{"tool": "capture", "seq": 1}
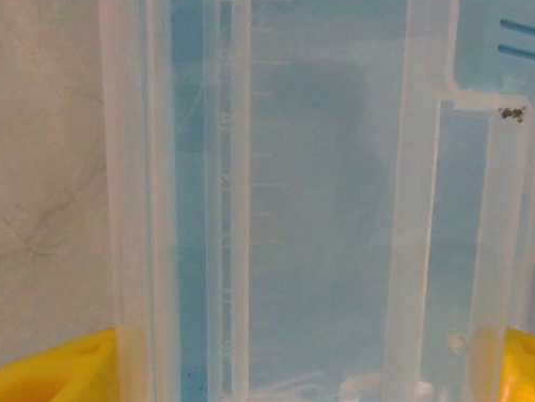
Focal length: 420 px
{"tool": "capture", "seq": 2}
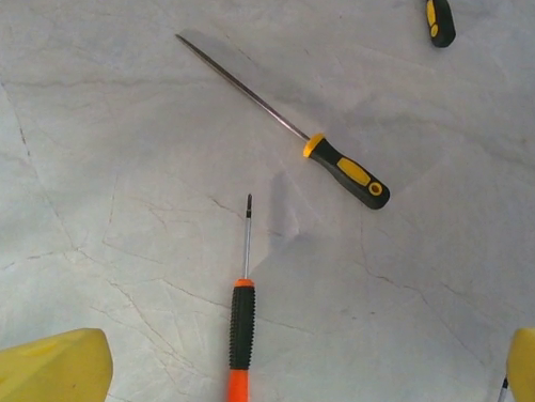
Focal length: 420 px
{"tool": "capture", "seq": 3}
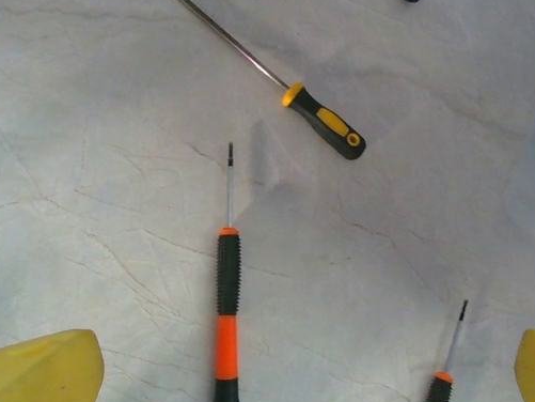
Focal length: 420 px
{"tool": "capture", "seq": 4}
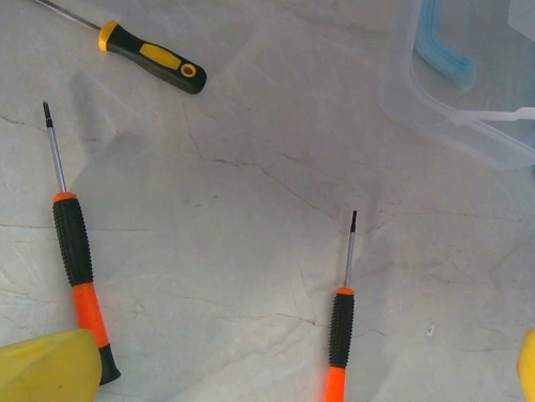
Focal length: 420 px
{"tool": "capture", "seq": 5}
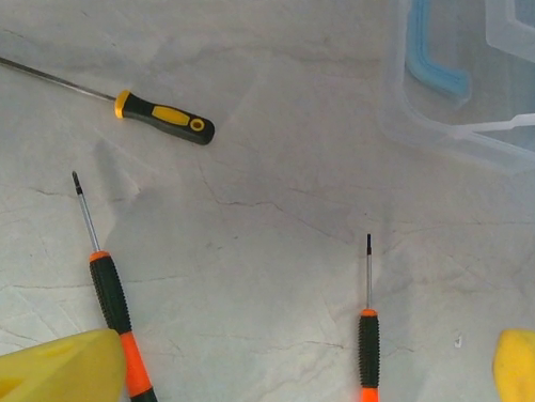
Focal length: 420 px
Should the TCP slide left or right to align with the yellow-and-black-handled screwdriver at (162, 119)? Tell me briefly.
I'm going with left.
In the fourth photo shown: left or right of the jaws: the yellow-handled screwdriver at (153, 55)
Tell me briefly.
Confirmed: left.
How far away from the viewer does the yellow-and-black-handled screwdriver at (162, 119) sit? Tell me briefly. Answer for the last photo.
The yellow-and-black-handled screwdriver at (162, 119) sits about 10.1 inches away.
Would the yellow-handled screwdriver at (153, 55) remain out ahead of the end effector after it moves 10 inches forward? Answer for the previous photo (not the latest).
no
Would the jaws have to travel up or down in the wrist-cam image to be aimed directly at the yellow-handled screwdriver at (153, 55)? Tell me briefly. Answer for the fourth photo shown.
Up, in its own frame.
